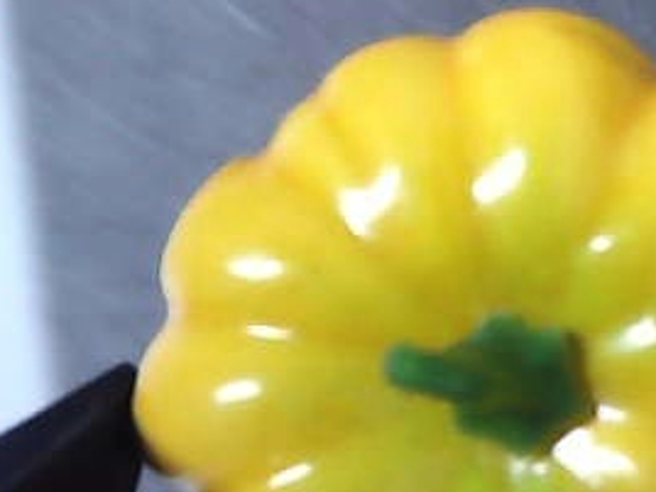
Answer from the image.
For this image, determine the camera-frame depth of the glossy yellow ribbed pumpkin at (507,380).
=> 4 inches
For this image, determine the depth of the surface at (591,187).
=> 4 inches
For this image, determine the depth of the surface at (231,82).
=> 8 inches
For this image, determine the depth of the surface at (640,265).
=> 4 inches
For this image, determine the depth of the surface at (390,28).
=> 7 inches
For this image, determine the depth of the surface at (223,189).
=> 4 inches
